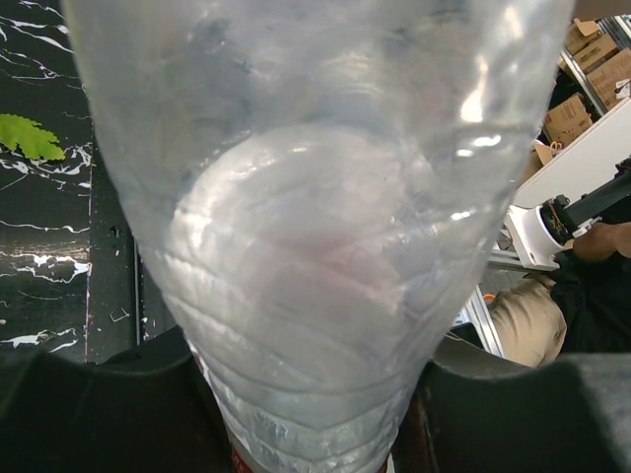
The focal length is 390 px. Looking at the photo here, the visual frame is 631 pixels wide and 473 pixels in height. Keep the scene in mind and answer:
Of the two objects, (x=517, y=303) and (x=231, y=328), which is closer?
(x=231, y=328)

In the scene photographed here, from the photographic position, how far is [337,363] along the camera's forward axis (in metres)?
0.061

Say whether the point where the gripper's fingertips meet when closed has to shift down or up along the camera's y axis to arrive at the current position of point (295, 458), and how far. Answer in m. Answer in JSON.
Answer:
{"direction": "down", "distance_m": 0.019}

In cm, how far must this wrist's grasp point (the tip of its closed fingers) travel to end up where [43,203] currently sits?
30.1

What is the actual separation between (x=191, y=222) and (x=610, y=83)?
11.959 ft

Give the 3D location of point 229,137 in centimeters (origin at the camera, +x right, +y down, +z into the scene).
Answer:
(-1.4, -1.6, 6.0)

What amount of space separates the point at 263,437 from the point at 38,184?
0.366 m

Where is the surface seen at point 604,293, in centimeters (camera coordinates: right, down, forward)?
(62.9, 11.6, 83.0)

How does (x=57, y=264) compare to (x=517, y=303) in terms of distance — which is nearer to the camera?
(x=57, y=264)

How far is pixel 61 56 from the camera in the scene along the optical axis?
1.332 ft

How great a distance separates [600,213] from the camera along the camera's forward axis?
0.816m

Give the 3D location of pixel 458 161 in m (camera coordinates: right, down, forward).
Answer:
(0.022, -0.012, 0.060)

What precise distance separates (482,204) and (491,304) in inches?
32.93

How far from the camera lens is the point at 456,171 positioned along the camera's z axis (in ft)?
0.198

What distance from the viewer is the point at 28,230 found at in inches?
12.34

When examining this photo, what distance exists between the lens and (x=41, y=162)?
344mm

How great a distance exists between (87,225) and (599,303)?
0.971 m

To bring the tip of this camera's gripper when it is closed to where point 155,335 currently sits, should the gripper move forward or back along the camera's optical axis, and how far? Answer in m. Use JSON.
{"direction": "forward", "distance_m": 0.184}

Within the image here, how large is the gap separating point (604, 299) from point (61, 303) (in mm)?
985

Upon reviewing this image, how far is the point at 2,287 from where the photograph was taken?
0.286 m

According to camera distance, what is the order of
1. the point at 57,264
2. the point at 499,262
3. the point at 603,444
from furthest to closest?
the point at 499,262, the point at 57,264, the point at 603,444

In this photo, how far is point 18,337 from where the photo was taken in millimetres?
278

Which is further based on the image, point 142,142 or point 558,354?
point 558,354

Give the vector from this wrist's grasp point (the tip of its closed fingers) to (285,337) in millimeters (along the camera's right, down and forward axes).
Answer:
(-3, -4, -90)

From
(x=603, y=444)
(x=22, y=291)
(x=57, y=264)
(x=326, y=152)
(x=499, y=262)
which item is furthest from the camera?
(x=499, y=262)

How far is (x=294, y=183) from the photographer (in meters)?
0.058

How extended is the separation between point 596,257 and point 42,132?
1007mm
